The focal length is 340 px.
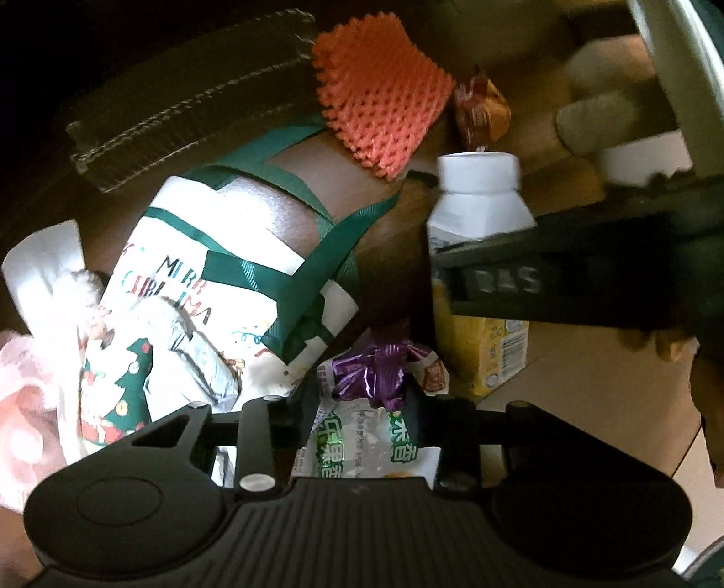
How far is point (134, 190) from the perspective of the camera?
0.143 m

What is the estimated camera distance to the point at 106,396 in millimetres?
125

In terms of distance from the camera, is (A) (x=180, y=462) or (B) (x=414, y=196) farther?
(B) (x=414, y=196)

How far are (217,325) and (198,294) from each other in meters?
0.018

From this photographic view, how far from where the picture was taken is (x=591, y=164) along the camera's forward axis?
0.235 m

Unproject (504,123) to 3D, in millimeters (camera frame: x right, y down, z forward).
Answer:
(86, -103, 176)

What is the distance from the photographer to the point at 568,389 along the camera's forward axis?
10.29 inches

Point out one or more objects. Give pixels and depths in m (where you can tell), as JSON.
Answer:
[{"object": "orange foam net", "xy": [381, 97]}, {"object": "brown snack wrapper", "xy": [481, 111], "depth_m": 0.165}]

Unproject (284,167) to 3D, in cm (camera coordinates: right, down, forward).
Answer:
(-4.0, -6.6, 16.8)

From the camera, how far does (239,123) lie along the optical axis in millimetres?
158

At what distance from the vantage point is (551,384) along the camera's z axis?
252mm

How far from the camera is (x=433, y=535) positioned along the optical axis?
0.044 metres

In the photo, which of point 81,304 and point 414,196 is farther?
point 414,196

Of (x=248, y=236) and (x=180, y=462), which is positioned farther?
(x=248, y=236)

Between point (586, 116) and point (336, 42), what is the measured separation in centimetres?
20.0

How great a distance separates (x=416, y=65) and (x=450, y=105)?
39 millimetres

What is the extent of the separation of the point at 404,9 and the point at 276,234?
0.187 meters

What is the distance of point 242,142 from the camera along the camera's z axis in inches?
6.32
